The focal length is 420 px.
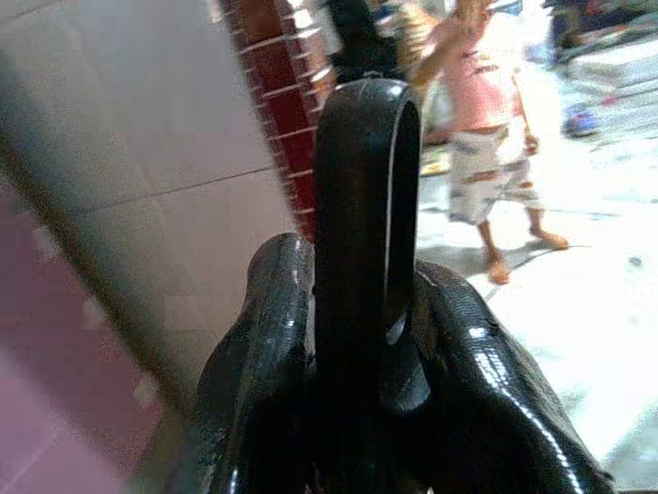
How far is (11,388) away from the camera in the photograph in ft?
1.359

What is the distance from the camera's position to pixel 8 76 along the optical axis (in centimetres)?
50.1

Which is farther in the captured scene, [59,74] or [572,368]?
[572,368]

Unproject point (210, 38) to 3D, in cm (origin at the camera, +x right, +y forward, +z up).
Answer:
(-13.0, 43.5, 21.8)

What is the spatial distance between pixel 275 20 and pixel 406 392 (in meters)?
0.438

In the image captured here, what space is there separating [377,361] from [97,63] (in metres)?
0.548

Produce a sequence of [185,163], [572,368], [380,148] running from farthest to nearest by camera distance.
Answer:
[572,368], [185,163], [380,148]

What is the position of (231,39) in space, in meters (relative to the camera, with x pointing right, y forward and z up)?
(-0.106, 0.432, 0.215)

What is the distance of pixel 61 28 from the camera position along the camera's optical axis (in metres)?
0.462

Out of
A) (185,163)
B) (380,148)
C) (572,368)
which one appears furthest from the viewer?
(572,368)

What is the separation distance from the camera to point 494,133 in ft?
3.850

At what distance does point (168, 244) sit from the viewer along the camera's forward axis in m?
0.595

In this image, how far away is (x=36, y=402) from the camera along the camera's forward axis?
43.2cm

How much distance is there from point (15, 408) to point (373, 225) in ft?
1.652

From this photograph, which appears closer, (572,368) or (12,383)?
(12,383)

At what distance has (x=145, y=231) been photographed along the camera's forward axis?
1.932ft

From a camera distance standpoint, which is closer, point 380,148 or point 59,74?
point 380,148

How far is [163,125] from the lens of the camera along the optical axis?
1.639 feet

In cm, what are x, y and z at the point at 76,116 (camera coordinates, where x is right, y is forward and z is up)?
(-32.1, 51.5, 16.1)

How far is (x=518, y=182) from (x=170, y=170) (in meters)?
1.075

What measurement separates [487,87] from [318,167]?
1.221 metres

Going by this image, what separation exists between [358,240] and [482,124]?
1.231 m

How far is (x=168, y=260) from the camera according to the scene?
611mm
